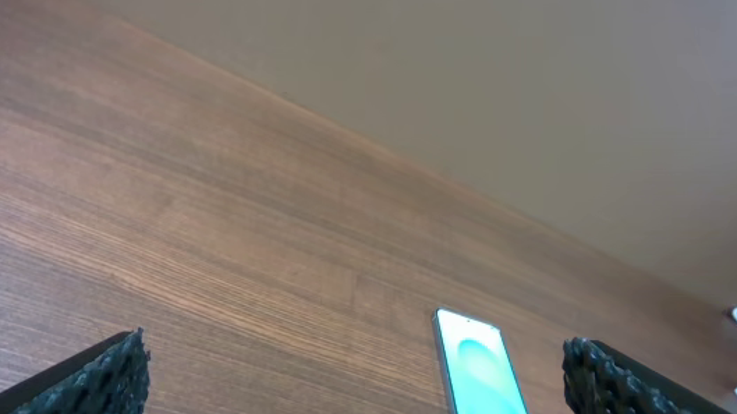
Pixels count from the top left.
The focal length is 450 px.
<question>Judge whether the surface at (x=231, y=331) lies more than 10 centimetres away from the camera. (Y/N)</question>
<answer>Y.</answer>
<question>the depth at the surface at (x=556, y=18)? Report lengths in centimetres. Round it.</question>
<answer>Roughly 54 centimetres.</answer>
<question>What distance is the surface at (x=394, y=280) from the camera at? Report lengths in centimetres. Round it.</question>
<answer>Roughly 41 centimetres.</answer>
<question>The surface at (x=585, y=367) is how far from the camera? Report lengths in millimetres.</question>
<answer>Roughly 94 millimetres.</answer>
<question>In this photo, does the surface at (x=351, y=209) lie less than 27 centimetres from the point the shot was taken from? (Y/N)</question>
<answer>N.</answer>
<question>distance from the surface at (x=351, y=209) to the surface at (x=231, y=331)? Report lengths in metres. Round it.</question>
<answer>Roughly 0.21 metres.</answer>
